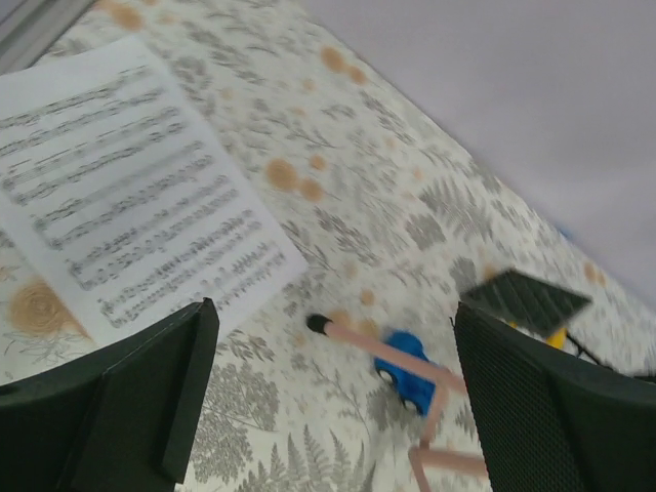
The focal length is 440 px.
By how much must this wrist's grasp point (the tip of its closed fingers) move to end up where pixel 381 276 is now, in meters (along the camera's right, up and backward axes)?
(0.065, -0.017, -0.395)

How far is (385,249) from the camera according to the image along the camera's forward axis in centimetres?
56.0

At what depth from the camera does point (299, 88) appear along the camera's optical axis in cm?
55.4

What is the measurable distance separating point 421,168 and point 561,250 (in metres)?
0.340

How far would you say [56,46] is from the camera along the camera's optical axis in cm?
41.2

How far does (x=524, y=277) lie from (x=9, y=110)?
2.118ft

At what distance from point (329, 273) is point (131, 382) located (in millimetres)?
418

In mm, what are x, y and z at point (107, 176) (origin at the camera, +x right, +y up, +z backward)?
(-201, 63, -406)

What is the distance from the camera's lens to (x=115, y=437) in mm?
83

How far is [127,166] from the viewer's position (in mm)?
417

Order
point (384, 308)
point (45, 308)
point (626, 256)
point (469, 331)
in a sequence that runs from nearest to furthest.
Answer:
point (469, 331) → point (45, 308) → point (384, 308) → point (626, 256)

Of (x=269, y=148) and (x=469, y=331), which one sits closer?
(x=469, y=331)

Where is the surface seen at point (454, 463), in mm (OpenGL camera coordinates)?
(124, -212, -421)

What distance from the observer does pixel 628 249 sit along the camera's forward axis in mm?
785

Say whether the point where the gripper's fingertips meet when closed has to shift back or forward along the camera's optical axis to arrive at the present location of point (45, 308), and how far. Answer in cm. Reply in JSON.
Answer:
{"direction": "forward", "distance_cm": 20.6}

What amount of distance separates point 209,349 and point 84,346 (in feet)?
0.916

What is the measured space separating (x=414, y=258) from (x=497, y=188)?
246 millimetres

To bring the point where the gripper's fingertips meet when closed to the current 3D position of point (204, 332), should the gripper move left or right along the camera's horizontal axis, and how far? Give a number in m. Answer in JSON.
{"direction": "left", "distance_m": 0.040}

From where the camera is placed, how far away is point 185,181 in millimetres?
443

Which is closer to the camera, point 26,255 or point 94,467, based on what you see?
point 94,467

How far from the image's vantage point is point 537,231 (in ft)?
2.477

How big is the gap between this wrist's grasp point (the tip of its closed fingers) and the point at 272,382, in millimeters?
316

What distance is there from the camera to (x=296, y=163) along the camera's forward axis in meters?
0.521

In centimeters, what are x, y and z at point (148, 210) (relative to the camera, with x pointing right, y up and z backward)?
(-16.8, 3.3, -41.7)

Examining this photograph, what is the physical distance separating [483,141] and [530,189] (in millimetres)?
131

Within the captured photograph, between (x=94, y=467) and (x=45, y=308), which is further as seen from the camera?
(x=45, y=308)

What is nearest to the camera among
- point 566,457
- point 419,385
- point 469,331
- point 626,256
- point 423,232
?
point 566,457
